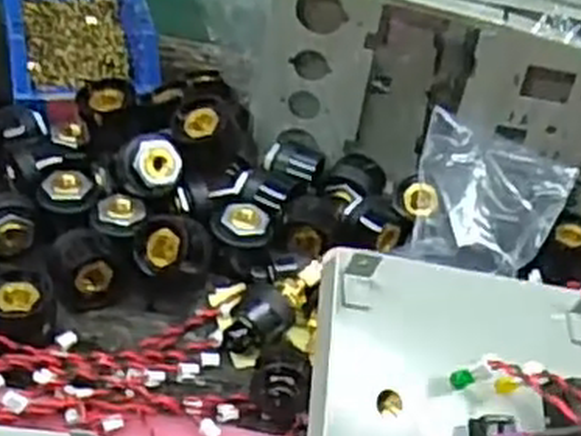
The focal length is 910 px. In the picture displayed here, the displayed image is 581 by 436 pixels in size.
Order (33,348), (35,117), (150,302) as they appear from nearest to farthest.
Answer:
(33,348)
(150,302)
(35,117)

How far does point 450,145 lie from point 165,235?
0.602 feet

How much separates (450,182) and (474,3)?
107 mm

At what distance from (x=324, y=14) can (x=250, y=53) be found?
0.248ft

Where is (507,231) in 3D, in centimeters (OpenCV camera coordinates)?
(13.6, 0.8, 56.9)

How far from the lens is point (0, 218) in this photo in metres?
0.534

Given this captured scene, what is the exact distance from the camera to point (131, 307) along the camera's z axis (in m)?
0.531

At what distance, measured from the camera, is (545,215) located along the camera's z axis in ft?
1.847

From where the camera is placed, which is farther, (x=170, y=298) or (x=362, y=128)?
(x=362, y=128)

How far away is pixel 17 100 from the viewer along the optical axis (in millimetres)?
618

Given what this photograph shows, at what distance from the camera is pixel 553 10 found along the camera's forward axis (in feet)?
1.764

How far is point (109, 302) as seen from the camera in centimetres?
52.0

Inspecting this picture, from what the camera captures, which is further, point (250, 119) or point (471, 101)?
point (250, 119)

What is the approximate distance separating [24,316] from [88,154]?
13.9cm

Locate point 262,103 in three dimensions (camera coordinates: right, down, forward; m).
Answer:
(-0.019, -0.077, 0.618)

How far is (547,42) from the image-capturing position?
0.533 metres

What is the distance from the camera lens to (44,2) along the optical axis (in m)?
0.726

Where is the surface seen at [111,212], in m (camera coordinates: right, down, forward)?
(-0.106, -0.003, 0.542)

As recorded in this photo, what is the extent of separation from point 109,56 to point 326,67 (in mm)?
193

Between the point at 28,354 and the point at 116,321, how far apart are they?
6.0 centimetres

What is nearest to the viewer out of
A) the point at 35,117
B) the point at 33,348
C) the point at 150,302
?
the point at 33,348

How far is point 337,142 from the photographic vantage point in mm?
616

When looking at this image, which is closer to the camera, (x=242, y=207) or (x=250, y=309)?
(x=250, y=309)
